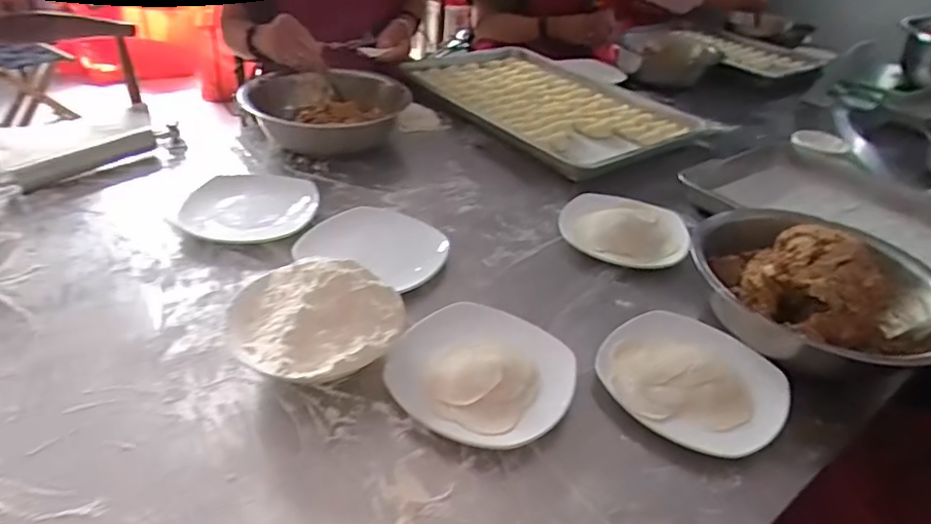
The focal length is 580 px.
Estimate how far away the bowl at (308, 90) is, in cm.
104.8
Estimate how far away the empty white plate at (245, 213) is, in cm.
81.5
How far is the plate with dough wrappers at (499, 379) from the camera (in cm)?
58.9
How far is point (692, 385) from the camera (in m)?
0.60
